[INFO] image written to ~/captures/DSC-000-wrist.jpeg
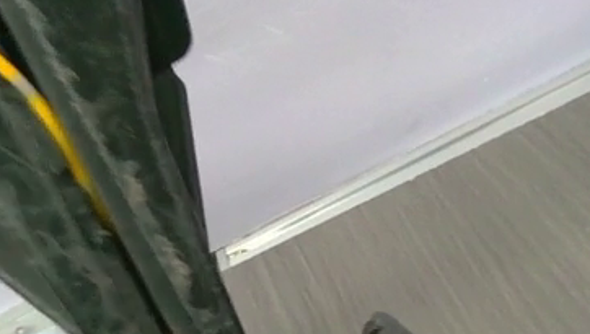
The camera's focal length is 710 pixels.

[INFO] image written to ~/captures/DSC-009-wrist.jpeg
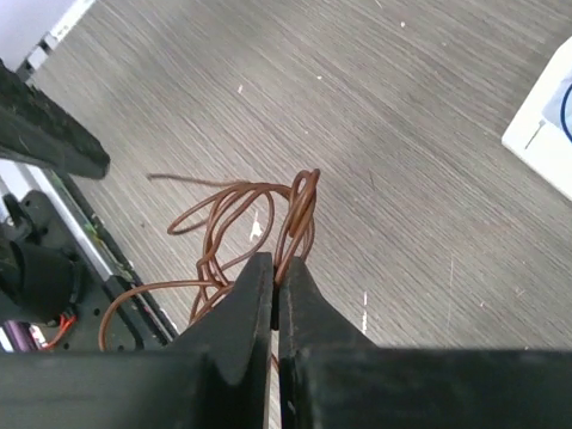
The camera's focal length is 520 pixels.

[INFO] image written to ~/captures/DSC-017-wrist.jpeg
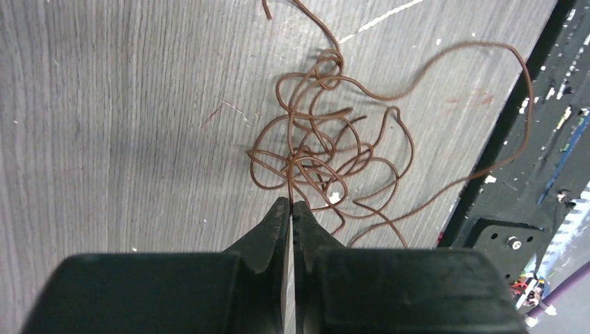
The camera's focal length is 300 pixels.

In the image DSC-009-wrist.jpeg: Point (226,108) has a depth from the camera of 430 millimetres.
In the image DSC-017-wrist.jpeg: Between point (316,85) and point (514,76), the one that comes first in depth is point (316,85).
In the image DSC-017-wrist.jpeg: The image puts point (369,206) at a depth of 210 millimetres.
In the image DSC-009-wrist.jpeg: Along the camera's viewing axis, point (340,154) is 379 millimetres out.
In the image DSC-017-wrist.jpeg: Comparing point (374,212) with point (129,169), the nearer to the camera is point (129,169).
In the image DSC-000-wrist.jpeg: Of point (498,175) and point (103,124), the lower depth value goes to point (103,124).
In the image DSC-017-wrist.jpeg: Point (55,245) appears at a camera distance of 169 millimetres.
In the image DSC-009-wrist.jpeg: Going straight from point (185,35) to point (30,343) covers 308 millimetres.
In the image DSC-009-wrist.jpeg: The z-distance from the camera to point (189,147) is 435 millimetres.
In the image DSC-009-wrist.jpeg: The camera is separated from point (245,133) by 416 millimetres.
